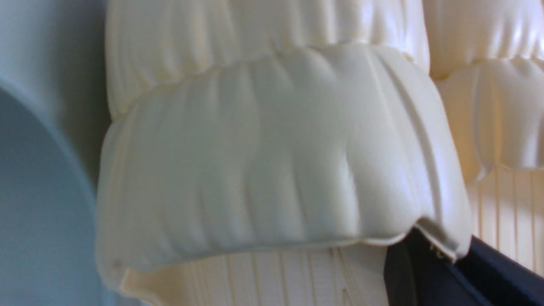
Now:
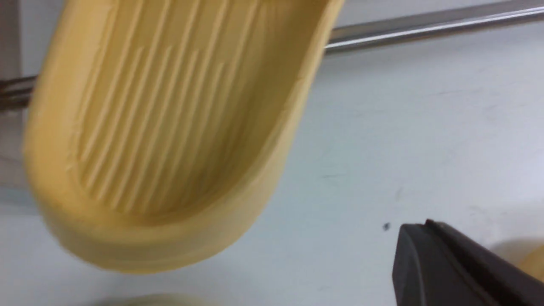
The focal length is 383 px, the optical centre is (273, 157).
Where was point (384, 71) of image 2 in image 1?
out of view
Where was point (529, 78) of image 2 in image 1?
out of view
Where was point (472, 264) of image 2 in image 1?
on the gripper
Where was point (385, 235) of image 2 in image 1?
out of view
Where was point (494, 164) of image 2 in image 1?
out of view
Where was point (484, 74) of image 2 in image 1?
out of view
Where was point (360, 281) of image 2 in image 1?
out of view
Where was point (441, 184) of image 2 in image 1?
out of view
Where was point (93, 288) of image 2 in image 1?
out of view
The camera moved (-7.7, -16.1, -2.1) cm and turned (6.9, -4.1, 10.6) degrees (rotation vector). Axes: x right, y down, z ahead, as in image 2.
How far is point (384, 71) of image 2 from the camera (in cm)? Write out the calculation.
Match in image 1: out of view, so can't triangulate
Depth ≈ 23.7 cm
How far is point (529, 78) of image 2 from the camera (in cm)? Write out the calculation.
Match in image 1: out of view, so can't triangulate
Depth ≈ 24.4 cm
